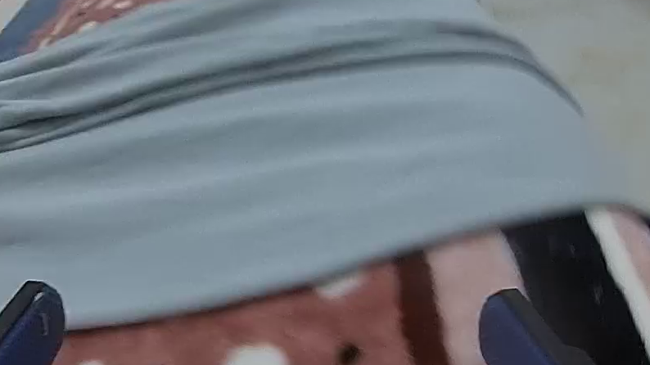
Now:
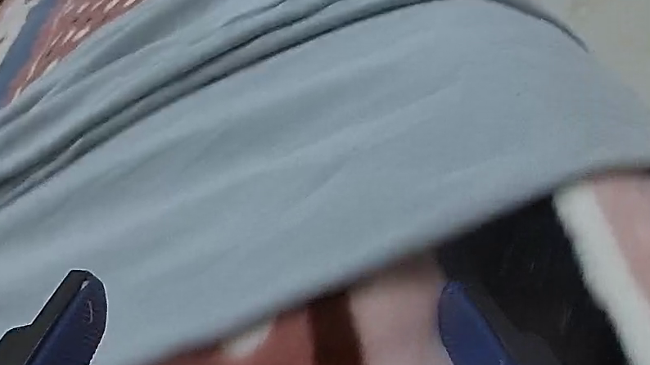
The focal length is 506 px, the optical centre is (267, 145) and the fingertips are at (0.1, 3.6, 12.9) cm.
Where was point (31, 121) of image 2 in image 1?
[79, 72]
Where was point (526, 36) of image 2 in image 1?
[547, 105]
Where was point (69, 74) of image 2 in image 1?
[121, 38]
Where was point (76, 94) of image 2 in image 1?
[132, 59]
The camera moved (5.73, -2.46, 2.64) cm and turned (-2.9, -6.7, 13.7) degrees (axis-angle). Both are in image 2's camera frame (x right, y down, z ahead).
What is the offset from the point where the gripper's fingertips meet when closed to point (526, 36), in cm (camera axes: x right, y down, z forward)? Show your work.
Same point in image 1: (547, 105)
Lens distortion: too large to triangulate
Depth ≈ 16.9 cm
Right of the camera ≈ 9.8 cm
Down from the camera ≈ -4.1 cm
From the fingertips = (right, down, depth) − fingertips = (9.8, -4.1, 16.9) − (0.1, 3.6, 12.9) = (9.7, -7.7, 4.0) cm
Would the fingertips close on that exact spot? no
